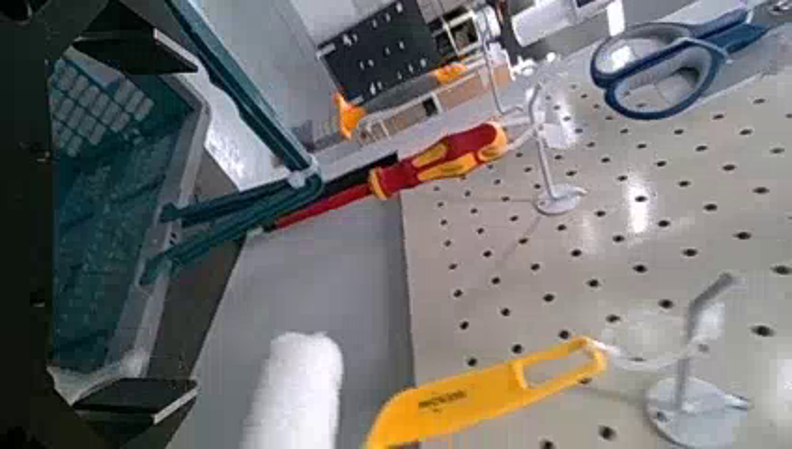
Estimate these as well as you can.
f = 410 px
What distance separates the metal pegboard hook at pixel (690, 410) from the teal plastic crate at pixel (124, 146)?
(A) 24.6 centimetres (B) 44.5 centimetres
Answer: B
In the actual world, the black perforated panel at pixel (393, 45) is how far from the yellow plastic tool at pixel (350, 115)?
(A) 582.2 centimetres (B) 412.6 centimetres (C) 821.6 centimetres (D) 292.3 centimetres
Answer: B
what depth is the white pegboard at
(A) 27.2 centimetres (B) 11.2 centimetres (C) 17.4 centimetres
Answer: A
